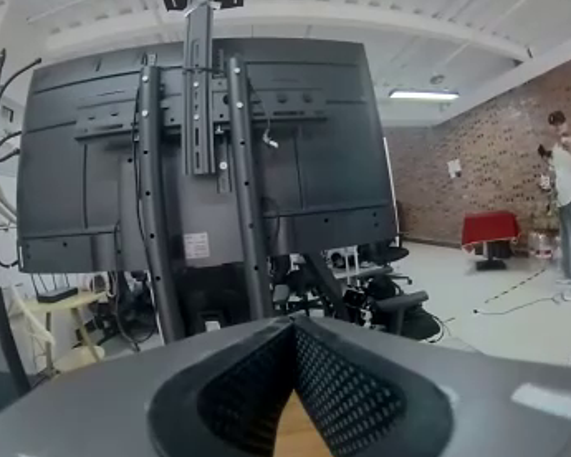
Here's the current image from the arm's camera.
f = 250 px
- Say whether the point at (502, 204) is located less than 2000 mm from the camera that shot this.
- no
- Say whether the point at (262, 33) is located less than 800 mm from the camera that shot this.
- no
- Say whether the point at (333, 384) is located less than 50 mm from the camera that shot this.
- no
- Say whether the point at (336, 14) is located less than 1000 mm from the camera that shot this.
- no
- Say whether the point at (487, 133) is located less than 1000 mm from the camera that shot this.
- no
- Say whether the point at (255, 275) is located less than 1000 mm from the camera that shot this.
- yes
